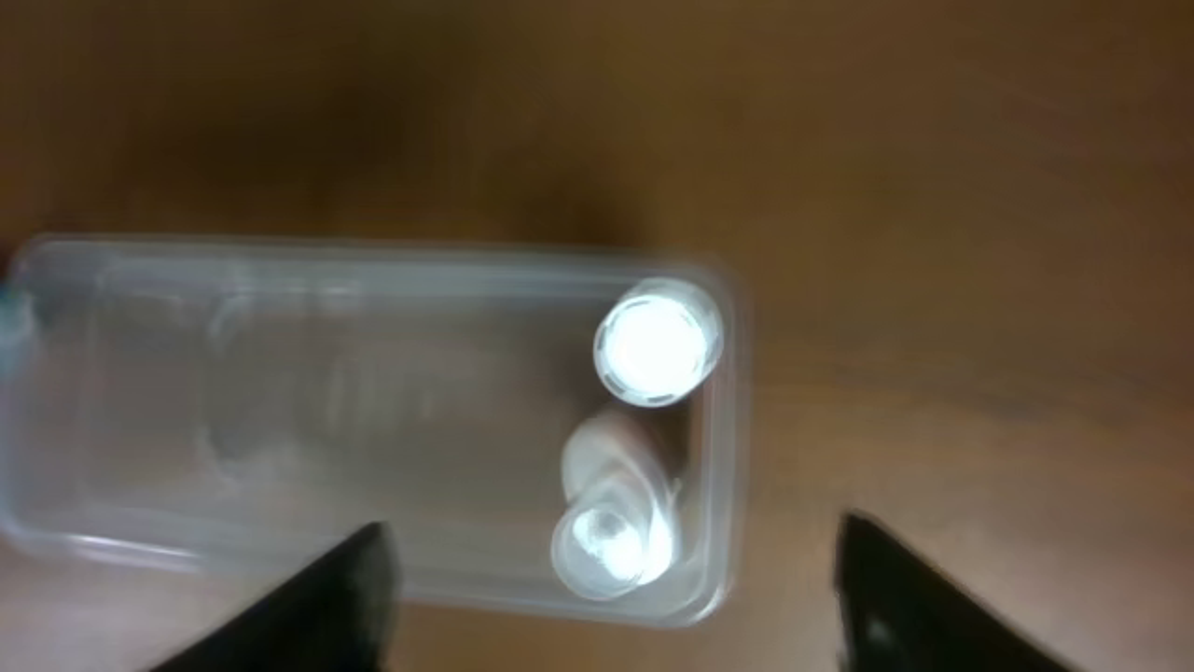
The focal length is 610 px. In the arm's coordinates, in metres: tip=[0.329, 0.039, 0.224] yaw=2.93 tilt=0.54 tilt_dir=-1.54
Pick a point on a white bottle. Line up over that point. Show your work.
White bottle: pixel (609, 529)
Where the gripper would land: (645, 458)
Offset right in the image ≈ -0.010 m
Offset up in the image ≈ -0.021 m
Image right, in the arm's axes = (cos(yaw), sin(yaw)) = (cos(2.93), sin(2.93)) = (-0.978, 0.210)
Image up, in the arm's axes = (-sin(yaw), cos(yaw)) = (-0.210, -0.978)
Move = offset right × image right + offset up × image up = -0.010 × (-0.978, 0.210) + (-0.021) × (-0.210, -0.978) = (0.014, 0.018) m
New position = tip + move = (0.329, 0.039) + (0.014, 0.018) = (0.343, 0.057) m
Distance to move = √(0.014² + 0.018²) = 0.023 m
Lined up before the move (within 0.02 m)? 0.023 ≥ 0.02, so no
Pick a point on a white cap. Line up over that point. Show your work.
White cap: pixel (657, 344)
Where the gripper would land: (645, 458)
Offset right in the image ≈ 0.006 m
Offset up in the image ≈ 0.041 m
Image right, in the arm's axes = (cos(yaw), sin(yaw)) = (cos(2.93), sin(2.93)) = (-0.978, 0.210)
Image up, in the arm's axes = (-sin(yaw), cos(yaw)) = (-0.210, -0.978)
Move = offset right × image right + offset up × image up = 0.006 × (-0.978, 0.210) + 0.041 × (-0.210, -0.978) = (-0.014, -0.039) m
New position = tip + move = (0.329, 0.039) + (-0.014, -0.039) = (0.315, 0.000) m
Distance to move = √((-0.014)² + (-0.039)²) = 0.041 m
Lined up before the move (within 0.02 m)? 0.041 ≥ 0.02, so no
